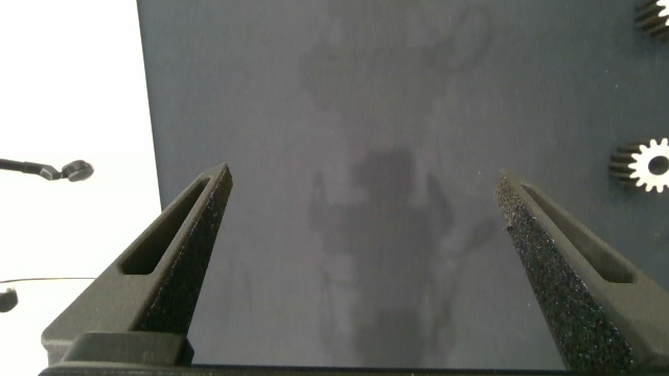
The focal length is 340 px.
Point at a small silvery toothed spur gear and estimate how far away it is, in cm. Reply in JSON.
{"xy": [640, 161], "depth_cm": 26.7}
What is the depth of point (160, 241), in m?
0.088
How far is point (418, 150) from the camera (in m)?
0.316
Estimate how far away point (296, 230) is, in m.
0.343
